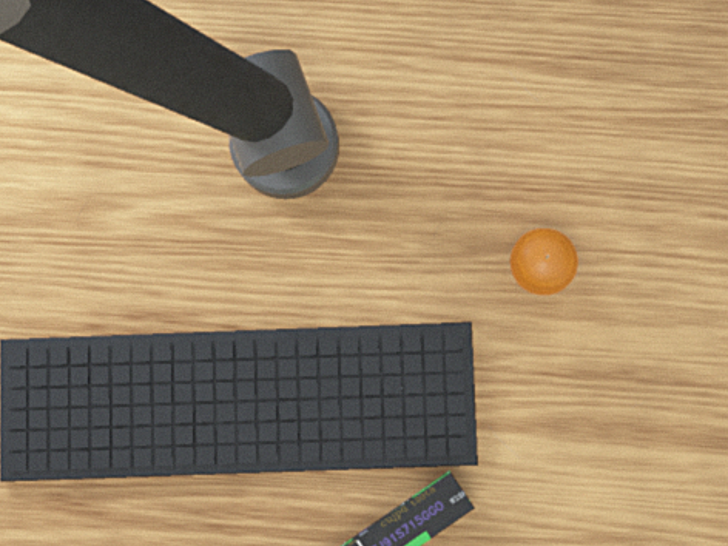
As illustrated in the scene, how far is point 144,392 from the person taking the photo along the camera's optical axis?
3.822 feet

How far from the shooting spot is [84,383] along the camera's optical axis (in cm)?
116.9

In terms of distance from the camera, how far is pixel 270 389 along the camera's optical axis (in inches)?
45.65

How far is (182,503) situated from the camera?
116.8cm

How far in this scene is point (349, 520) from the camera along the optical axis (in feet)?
3.803

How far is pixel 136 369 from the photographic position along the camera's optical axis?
1168 millimetres

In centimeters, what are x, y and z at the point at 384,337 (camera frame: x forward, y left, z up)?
(116.0, -1.9, -5.8)

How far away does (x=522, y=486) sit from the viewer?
1.155 m

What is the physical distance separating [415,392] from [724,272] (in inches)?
12.03

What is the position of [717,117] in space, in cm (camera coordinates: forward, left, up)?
(118.6, -33.1, 14.5)

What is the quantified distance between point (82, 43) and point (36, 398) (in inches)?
21.30

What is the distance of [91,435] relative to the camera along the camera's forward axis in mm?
1166

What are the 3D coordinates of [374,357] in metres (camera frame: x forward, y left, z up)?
(1.158, -0.009, -0.076)

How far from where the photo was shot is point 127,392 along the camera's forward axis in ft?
3.824
